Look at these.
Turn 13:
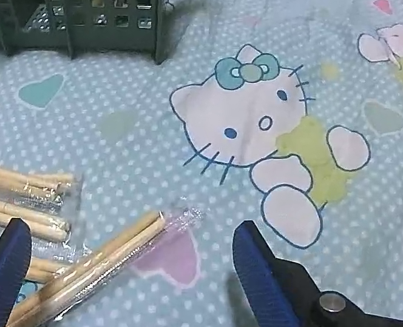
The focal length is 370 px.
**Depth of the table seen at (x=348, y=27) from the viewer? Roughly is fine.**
277 mm.

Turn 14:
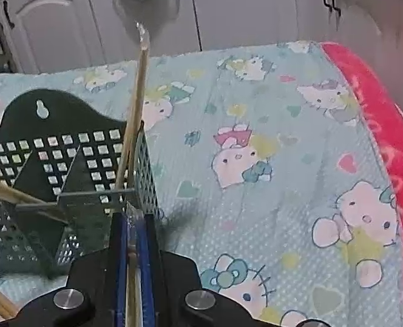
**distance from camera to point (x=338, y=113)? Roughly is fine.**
491 mm.

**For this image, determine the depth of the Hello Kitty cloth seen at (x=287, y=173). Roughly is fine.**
413 mm.

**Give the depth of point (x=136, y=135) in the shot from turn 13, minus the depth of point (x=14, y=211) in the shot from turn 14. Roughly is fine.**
-82 mm.

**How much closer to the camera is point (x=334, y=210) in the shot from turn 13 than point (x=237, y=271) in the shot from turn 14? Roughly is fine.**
145 mm.

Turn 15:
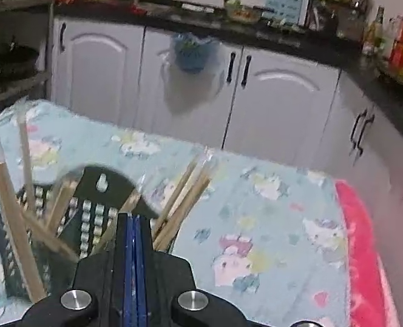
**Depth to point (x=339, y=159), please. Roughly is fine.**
1254 mm.

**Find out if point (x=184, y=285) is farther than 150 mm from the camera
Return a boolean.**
False

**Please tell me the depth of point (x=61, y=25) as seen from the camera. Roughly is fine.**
1499 mm.

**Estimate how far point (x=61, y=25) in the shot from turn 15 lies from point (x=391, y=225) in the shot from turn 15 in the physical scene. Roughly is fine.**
1492 mm.

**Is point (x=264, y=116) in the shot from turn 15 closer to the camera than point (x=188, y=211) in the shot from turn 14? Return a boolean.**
False

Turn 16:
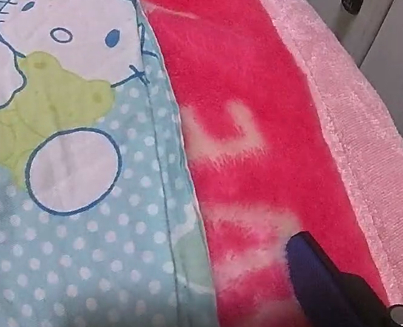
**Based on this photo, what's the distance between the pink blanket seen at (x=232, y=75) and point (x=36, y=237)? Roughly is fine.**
90 mm.

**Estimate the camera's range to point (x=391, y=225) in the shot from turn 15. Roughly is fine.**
734 mm.

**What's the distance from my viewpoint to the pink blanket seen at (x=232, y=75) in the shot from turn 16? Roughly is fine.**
139 mm.

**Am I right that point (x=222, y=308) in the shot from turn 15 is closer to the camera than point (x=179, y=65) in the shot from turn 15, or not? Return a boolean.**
True

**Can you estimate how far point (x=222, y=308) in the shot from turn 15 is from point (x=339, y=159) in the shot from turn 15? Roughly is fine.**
1269 mm.

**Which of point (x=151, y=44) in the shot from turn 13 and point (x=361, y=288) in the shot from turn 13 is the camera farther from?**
Point (x=151, y=44) in the shot from turn 13.

